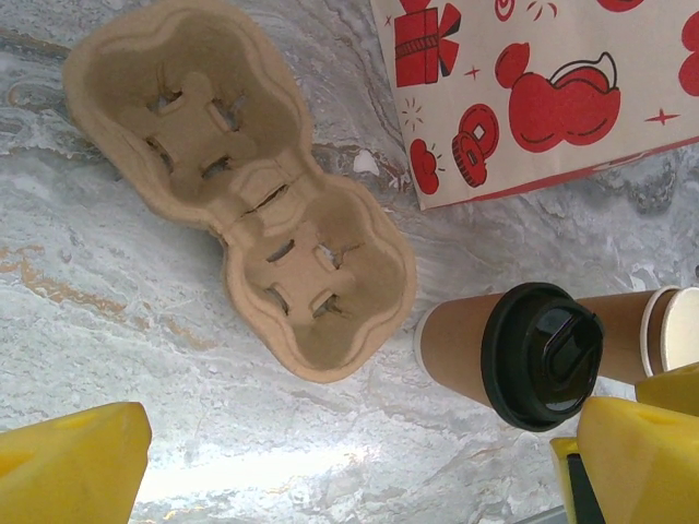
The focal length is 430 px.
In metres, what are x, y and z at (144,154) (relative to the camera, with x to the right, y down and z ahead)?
(-0.098, -0.051, 0.199)

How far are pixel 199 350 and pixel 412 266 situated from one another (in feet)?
0.448

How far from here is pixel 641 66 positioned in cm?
18.1

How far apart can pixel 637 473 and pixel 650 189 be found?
536mm

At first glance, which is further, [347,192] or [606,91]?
[347,192]

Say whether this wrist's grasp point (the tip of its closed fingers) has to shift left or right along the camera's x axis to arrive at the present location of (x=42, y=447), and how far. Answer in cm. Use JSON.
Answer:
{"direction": "left", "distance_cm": 5.3}

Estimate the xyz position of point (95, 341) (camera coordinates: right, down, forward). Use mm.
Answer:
(-138, 42, 225)

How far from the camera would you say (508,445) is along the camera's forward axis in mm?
364

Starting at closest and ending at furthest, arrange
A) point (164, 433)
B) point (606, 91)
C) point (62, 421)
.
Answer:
point (62, 421)
point (606, 91)
point (164, 433)

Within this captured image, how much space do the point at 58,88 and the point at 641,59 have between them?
0.928 ft

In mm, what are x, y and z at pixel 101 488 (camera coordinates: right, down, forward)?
(-47, 42, 78)

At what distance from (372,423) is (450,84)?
235 millimetres

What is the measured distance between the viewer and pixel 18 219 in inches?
8.38

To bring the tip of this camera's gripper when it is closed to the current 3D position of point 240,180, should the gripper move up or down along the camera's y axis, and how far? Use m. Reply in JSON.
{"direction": "up", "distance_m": 0.077}

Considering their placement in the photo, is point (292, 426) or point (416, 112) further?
point (416, 112)

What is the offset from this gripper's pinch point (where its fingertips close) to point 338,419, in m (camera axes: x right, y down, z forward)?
(-0.013, 0.071, 0.197)

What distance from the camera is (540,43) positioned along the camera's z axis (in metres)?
0.216

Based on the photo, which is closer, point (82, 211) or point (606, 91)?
point (606, 91)

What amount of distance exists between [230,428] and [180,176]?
0.497 feet

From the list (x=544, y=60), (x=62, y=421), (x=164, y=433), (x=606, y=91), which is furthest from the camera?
(x=164, y=433)

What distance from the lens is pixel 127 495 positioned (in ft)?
0.283

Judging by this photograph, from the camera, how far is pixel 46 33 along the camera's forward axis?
224 mm

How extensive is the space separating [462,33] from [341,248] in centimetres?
15.2

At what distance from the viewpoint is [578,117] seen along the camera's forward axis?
21.0 cm

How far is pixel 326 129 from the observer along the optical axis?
0.300 meters

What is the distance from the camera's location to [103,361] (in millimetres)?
226

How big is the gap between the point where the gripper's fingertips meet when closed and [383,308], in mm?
171
